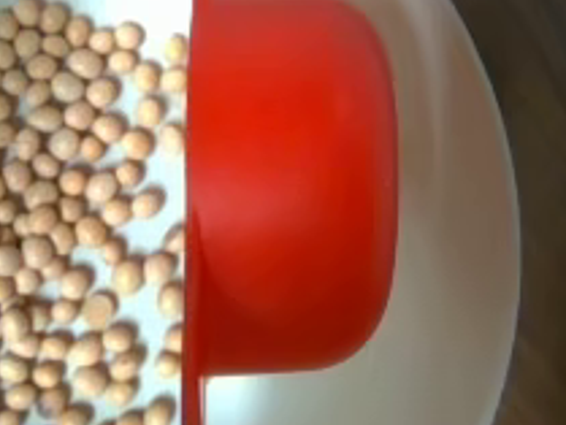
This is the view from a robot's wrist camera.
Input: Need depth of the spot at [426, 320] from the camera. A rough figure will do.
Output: 0.18 m
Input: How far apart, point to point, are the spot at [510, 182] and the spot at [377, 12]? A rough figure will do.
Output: 0.04 m
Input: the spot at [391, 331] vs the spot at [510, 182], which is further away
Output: the spot at [391, 331]
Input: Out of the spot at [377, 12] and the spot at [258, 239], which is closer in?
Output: the spot at [258, 239]
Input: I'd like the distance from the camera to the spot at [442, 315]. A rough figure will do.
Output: 0.18 m
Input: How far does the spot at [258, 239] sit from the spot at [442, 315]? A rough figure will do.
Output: 0.08 m
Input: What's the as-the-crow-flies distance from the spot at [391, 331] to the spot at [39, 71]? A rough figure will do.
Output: 0.10 m
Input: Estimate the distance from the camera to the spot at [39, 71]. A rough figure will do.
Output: 0.20 m
